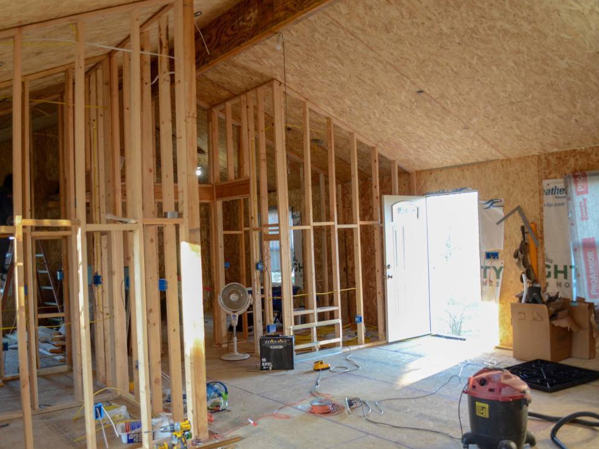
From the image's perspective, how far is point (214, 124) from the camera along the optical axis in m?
9.45

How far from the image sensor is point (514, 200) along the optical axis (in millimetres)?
8355

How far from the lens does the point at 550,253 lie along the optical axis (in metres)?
7.85

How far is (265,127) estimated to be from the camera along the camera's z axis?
9.65m

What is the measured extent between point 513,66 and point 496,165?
2536mm

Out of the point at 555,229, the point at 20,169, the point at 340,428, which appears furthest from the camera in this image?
the point at 555,229

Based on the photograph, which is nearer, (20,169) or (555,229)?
(20,169)

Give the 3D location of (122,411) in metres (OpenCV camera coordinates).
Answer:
(-1.78, 1.89, 5.57)

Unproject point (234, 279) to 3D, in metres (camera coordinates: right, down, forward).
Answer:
(-1.69, 1.41, 14.32)

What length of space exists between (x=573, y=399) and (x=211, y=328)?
7.24m

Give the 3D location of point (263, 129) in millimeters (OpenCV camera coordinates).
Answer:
(-555, -1461, 8525)

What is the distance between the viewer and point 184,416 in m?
5.77

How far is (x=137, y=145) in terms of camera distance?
4.74 metres

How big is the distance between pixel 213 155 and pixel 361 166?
2.98 metres

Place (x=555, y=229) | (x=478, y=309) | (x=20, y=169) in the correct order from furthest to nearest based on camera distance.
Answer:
1. (x=478, y=309)
2. (x=555, y=229)
3. (x=20, y=169)

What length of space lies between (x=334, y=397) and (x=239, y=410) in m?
1.08

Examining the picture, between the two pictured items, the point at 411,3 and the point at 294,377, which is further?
the point at 294,377

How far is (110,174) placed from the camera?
6625 millimetres

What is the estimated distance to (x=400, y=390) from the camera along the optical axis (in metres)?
6.42

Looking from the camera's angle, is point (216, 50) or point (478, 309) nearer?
point (216, 50)

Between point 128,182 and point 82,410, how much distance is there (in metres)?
2.81

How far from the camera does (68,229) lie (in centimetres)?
761

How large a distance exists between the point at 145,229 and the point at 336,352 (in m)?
4.18
